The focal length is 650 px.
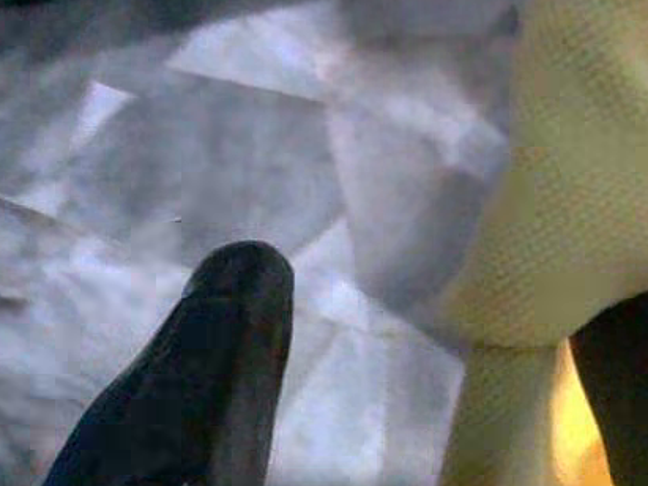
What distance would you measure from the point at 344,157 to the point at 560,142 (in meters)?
0.850

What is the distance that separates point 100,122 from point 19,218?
21.1 centimetres

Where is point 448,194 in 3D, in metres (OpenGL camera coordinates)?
(0.166, 0.064, -0.841)

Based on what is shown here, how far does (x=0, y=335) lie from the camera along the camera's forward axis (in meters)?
1.064

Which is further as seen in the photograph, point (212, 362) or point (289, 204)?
point (289, 204)

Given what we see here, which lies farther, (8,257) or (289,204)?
(8,257)

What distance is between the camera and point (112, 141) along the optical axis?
1094 mm

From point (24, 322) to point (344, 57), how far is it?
0.652 metres

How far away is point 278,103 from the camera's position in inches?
38.85

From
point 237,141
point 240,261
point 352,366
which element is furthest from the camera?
point 237,141

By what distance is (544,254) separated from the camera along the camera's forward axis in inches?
2.83

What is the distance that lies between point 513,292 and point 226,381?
34mm

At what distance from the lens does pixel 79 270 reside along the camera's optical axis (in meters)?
1.040

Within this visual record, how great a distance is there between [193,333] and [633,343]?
51 mm

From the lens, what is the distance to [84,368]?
0.981m

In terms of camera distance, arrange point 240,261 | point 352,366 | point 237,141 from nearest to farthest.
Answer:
point 240,261
point 352,366
point 237,141

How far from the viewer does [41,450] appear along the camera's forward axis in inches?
38.15

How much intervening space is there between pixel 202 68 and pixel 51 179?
32.1 cm

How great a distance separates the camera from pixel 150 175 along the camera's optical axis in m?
1.040

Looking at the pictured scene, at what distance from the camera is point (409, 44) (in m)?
0.928

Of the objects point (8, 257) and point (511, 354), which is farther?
point (8, 257)

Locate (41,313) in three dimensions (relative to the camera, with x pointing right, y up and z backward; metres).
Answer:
(-0.441, -0.111, -1.045)

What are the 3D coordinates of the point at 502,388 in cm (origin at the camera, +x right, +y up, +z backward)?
(2.3, -1.9, -7.9)
